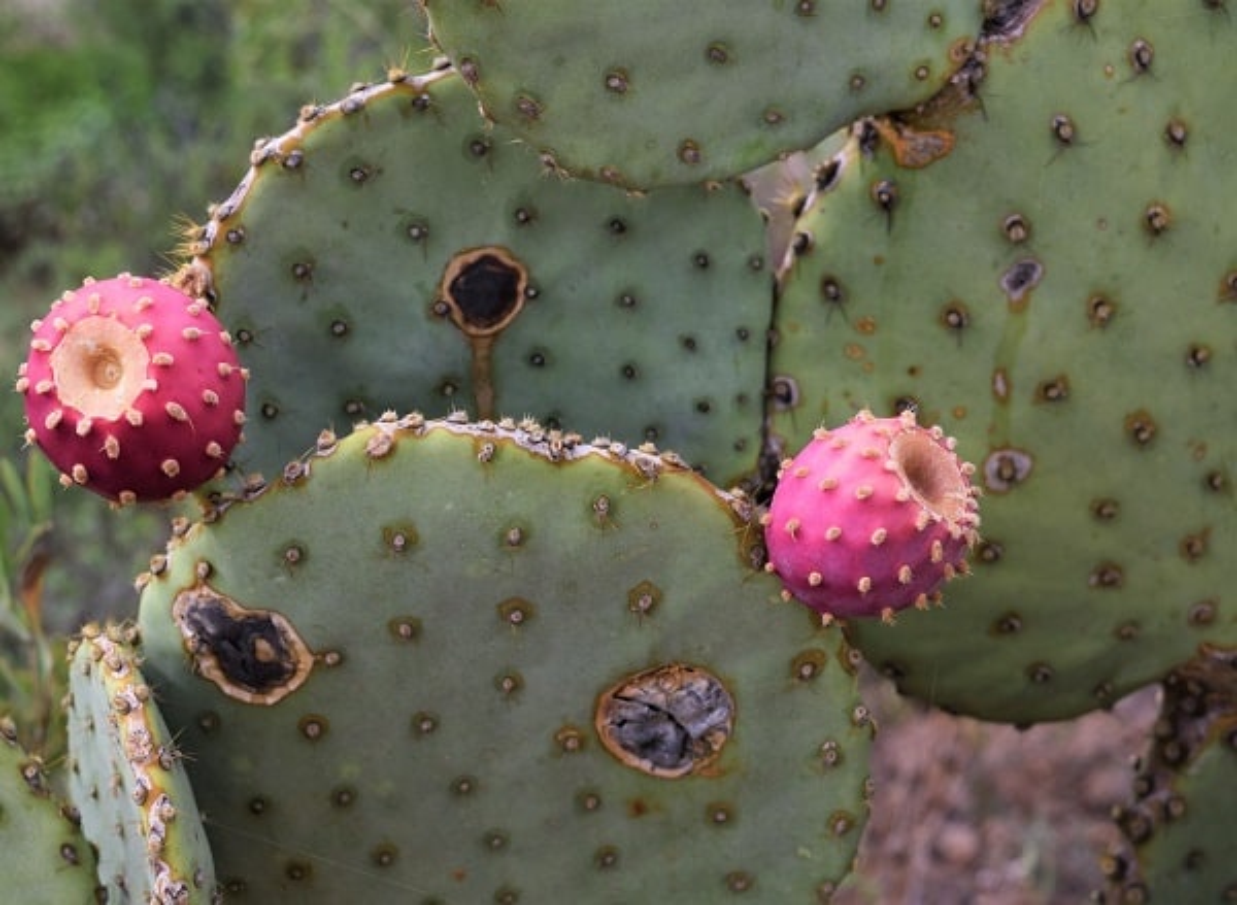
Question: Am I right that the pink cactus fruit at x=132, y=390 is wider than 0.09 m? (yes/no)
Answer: No.

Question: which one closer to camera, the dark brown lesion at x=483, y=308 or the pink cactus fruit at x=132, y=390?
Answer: The pink cactus fruit, I think.

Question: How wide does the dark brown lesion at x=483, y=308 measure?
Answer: 0.023 m, roughly.

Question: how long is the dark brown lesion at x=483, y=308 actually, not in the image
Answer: It measures roughly 0.044 m.

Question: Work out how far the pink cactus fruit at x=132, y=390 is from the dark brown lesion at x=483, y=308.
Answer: About 0.132 m.

